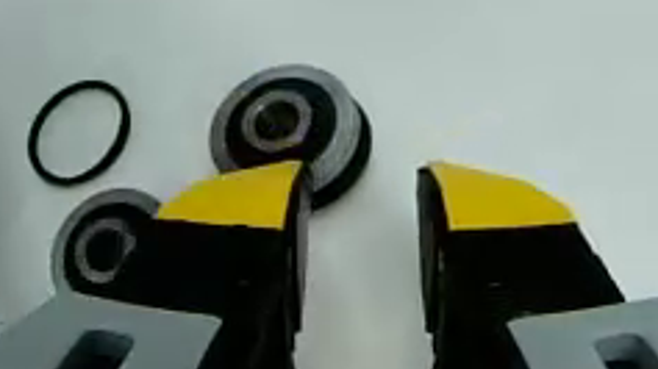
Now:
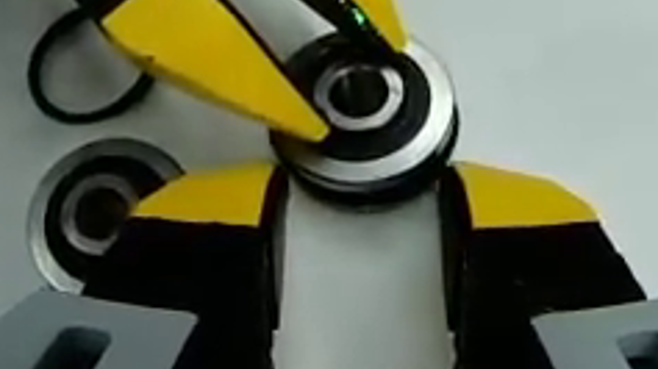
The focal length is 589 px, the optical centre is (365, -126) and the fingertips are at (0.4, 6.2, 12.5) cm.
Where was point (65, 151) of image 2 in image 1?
[77, 208]
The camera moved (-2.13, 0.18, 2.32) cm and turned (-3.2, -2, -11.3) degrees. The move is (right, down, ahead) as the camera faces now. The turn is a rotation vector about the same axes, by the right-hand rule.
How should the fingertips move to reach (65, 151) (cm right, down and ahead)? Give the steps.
Match in image 1: (77, 208)
Lens distortion: too large to triangulate
Depth: about 13.1 cm
Right of the camera: about -8.1 cm
Down from the camera: about 7.5 cm
Offset = (right, down, depth) - fingertips = (-8.1, 7.5, 13.1) - (0.4, 6.2, 12.5) = (-8.5, 1.3, 0.6) cm
Is that point where the fingertips would close? no
